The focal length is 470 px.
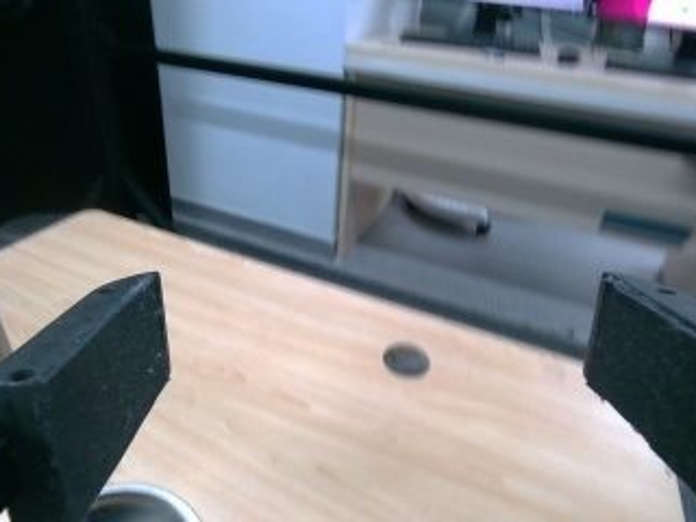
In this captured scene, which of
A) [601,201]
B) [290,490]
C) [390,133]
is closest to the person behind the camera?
[290,490]

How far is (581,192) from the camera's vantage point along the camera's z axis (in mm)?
1313

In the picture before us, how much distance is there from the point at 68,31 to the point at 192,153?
544mm

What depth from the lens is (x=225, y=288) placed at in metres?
0.584

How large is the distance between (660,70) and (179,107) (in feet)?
4.859

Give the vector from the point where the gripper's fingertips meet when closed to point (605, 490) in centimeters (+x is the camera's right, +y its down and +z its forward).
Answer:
(20.4, 18.1, 27.6)

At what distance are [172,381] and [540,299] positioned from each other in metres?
1.440

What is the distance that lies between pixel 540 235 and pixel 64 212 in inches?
73.88

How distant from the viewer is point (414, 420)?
43.4 centimetres

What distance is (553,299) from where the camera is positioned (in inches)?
64.43

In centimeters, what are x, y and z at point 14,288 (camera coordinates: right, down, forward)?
(-40.2, 3.3, 55.4)

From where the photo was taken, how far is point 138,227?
693mm

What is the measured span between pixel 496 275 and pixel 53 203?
162.6 cm

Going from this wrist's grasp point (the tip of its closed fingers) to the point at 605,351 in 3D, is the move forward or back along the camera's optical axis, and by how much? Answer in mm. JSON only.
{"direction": "back", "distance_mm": 24}

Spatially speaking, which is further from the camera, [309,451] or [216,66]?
[216,66]

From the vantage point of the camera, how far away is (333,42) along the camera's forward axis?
4.406 feet

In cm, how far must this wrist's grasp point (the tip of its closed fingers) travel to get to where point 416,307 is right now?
145.8

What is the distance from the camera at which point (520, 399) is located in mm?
464

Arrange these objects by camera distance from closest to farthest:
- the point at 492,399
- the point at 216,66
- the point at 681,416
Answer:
the point at 681,416 < the point at 492,399 < the point at 216,66

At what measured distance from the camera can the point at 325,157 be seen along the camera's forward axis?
5.089ft

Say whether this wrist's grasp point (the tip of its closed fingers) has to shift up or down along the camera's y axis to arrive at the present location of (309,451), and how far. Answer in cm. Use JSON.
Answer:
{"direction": "down", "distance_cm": 15.5}

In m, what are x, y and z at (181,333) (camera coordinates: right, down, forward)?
(-0.181, 0.079, 0.509)

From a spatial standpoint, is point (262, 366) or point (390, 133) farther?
point (390, 133)

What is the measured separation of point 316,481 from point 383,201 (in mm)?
1712

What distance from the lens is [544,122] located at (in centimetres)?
96.2

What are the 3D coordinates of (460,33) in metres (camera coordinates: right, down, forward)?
(0.370, -0.753, 1.567)
